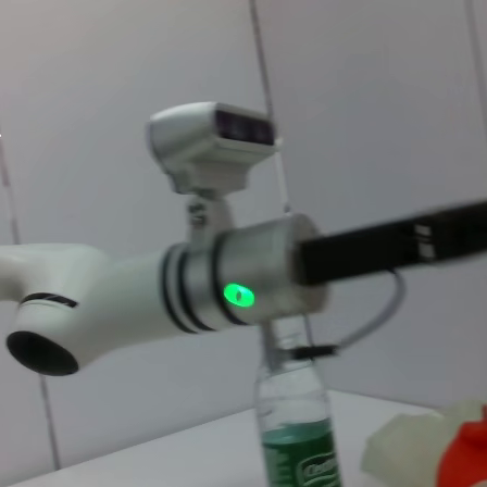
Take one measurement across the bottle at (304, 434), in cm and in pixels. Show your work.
True size: about 5.7 cm
Opposite edges: (261, 441), (331, 430)
Size in the image = sqrt((331 - 261)^2 + (441 - 430)^2) = 71 px
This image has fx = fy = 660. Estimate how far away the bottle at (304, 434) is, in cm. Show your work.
Depth = focal length * true size / size in the image = 660 * 5.7 / 71 = 53.0 cm
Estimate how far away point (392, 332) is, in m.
0.85
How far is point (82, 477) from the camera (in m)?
0.80
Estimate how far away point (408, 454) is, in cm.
55.6
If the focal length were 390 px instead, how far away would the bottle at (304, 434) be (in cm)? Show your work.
Depth = focal length * true size / size in the image = 390 * 5.7 / 71 = 31.3 cm
